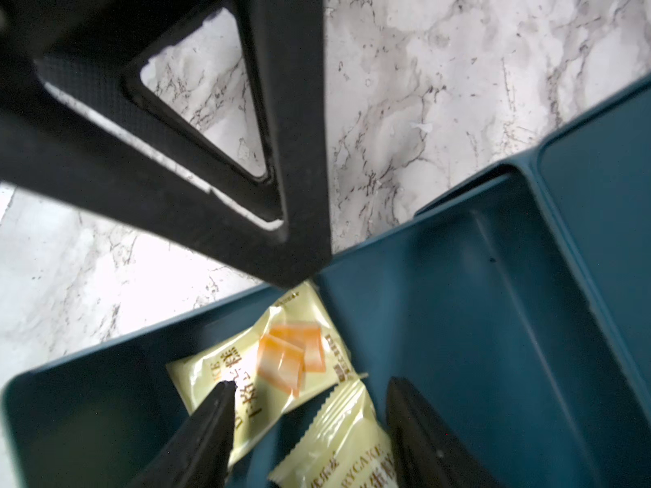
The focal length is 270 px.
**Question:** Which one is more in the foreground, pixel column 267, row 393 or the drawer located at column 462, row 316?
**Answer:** pixel column 267, row 393

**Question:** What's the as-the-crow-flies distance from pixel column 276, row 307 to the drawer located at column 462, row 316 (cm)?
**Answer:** 10.4 cm

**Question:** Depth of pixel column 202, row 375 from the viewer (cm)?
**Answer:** 11.9 cm

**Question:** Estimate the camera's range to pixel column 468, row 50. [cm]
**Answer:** 19.9 cm

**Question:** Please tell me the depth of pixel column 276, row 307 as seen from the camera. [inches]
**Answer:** 5.1 in

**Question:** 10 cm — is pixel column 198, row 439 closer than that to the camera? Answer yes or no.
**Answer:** yes

